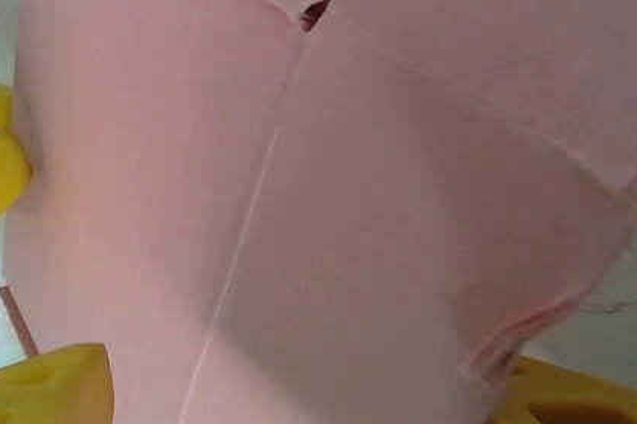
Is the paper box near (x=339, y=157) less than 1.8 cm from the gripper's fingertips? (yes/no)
No
